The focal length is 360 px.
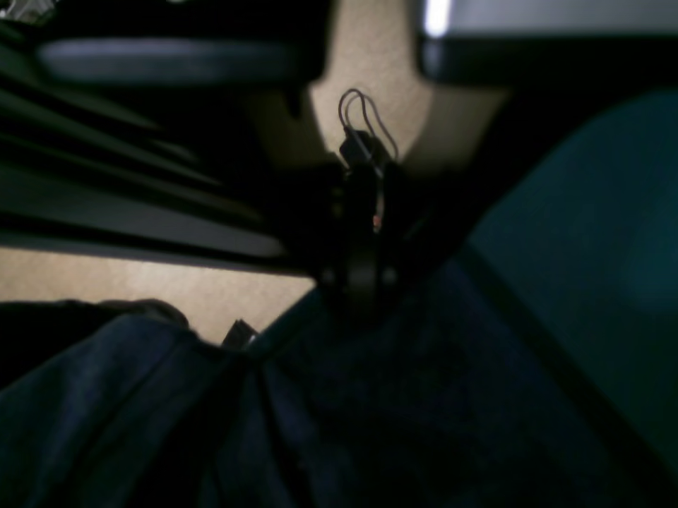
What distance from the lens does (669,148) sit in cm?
11.2

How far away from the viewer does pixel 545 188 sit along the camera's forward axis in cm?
12.3

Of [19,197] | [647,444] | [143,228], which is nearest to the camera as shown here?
[647,444]

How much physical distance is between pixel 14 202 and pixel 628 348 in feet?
0.720

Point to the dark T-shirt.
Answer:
(377, 401)

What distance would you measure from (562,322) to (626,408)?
2.9 centimetres

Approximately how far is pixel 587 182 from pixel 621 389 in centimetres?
6.6

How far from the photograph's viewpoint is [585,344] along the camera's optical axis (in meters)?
0.115

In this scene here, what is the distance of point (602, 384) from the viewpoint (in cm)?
11.2

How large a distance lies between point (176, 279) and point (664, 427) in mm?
1129

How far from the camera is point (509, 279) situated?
0.407 feet

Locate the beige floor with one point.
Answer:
(129,281)

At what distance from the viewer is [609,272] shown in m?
0.115

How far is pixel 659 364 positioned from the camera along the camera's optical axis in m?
0.108

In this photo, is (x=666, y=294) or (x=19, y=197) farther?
(x=19, y=197)

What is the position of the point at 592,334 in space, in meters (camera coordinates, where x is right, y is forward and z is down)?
(0.081, 0.114, 0.026)

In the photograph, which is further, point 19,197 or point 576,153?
point 19,197

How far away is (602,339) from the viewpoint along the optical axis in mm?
113

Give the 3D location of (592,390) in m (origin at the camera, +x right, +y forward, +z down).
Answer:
(0.078, 0.111, 0.042)
